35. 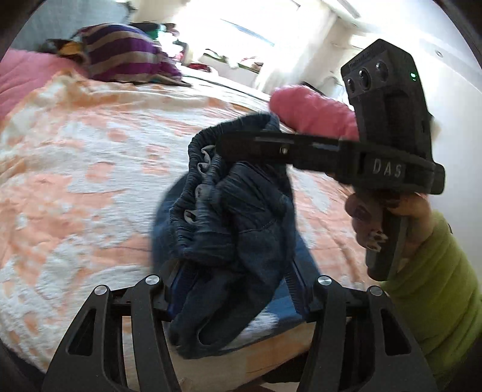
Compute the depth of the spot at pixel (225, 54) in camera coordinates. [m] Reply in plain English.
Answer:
Looks like 2.207 metres.
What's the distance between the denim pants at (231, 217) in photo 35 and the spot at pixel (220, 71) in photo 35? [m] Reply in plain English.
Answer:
Roughly 2.969 metres in a straight line.
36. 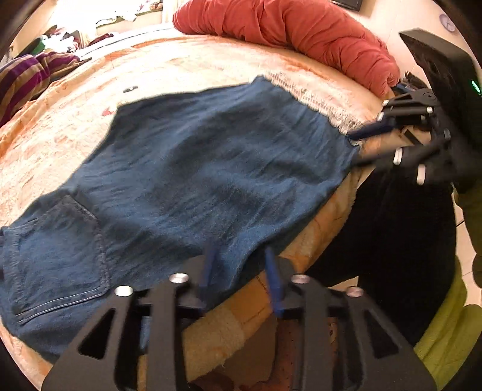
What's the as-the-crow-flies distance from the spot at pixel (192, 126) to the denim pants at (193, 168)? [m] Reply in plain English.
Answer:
Looks like 0.052 metres.
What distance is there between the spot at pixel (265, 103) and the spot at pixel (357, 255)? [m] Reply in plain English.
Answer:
It comes to 0.245 metres.
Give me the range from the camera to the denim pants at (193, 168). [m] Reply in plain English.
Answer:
Around 0.162 metres.
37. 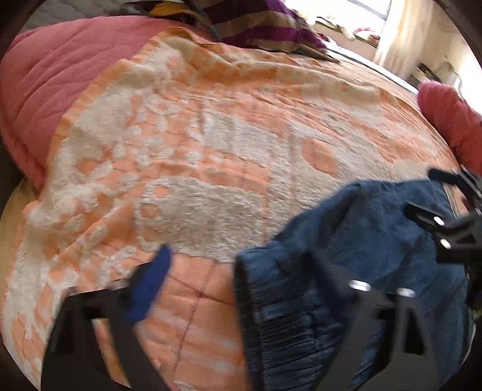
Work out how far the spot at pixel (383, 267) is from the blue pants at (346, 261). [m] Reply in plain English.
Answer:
About 0.038 metres apart.
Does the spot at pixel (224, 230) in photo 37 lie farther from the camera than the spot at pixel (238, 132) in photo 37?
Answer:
no
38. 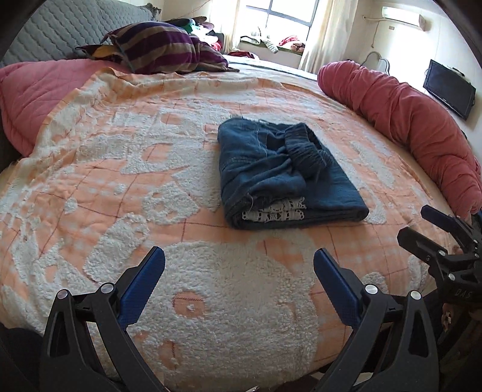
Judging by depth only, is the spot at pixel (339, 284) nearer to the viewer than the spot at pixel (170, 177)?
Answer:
yes
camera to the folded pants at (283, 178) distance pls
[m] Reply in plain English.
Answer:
I'd estimate 0.174 metres.
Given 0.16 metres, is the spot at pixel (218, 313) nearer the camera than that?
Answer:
yes
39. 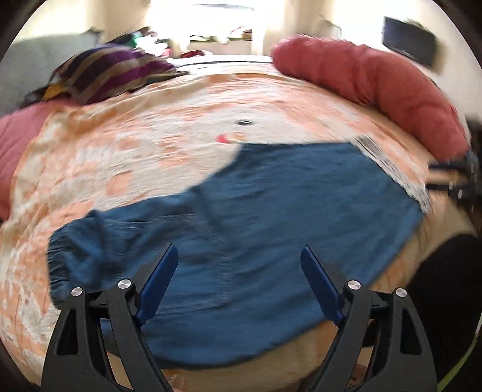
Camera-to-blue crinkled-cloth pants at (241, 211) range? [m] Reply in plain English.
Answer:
I'd say 0.193 metres.
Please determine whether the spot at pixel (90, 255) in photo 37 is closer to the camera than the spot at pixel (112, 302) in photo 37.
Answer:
no
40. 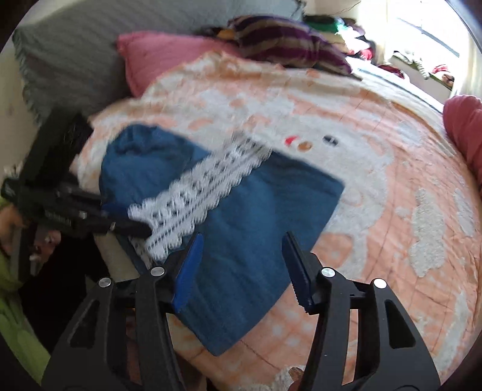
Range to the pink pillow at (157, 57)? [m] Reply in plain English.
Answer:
Roughly 0.479 metres.
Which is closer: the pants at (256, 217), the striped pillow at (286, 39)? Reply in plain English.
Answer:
Pretty sure it's the pants.
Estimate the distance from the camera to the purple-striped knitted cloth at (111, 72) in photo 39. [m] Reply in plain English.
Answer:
0.415 metres, roughly.
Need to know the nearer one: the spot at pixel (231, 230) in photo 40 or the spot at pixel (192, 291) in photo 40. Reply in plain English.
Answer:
Closer: the spot at pixel (192, 291) in photo 40
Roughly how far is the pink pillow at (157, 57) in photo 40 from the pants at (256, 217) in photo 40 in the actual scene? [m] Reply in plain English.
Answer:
Roughly 0.659 metres in a straight line.
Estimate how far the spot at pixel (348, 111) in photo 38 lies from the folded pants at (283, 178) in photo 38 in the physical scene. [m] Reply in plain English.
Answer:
~0.733 metres
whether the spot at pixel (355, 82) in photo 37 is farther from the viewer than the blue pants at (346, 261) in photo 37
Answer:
yes
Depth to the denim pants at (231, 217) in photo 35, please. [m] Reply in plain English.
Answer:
Depth: 0.094 metres.
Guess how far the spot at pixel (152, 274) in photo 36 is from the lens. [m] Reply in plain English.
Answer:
Its depth is about 0.108 metres.
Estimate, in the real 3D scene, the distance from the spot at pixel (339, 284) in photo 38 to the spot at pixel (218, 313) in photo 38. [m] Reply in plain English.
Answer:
0.096 metres
